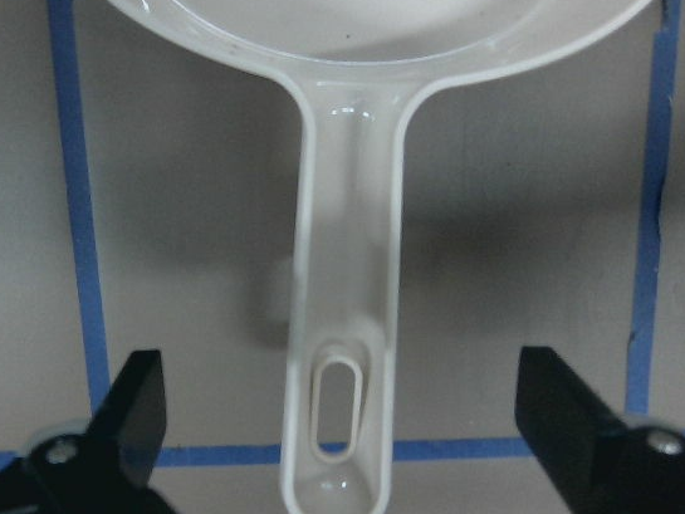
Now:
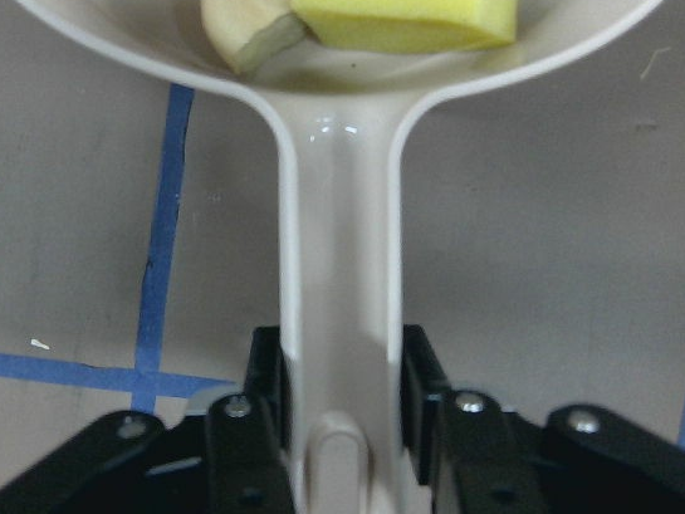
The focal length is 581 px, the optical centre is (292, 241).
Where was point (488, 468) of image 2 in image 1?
on the gripper
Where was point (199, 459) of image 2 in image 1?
on the gripper
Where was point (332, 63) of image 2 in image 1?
out of view
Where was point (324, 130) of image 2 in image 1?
out of view
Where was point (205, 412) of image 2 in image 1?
on the gripper
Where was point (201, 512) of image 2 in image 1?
on the gripper
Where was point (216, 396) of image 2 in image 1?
on the gripper
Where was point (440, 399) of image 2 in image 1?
on the gripper
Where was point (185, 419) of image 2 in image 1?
on the gripper
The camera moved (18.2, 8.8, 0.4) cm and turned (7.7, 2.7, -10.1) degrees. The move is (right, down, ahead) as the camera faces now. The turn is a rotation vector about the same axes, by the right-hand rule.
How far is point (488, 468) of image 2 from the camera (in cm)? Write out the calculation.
Match in image 1: it moves with the camera, so can't triangulate
Estimated depth: about 8.9 cm
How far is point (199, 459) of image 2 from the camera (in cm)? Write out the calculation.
Match in image 1: it moves with the camera, so can't triangulate
Estimated depth: about 10.2 cm
